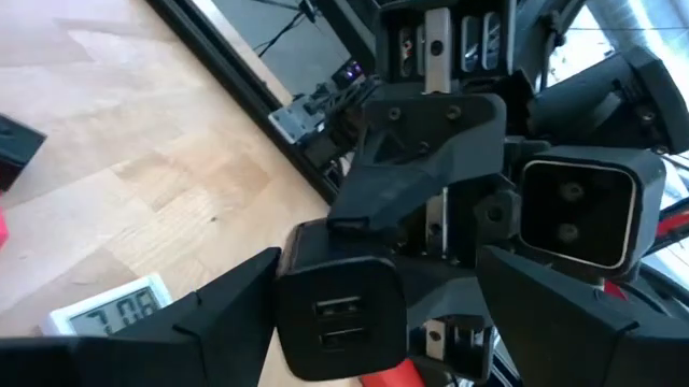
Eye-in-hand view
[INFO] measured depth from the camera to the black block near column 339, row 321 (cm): 9
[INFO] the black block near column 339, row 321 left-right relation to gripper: left
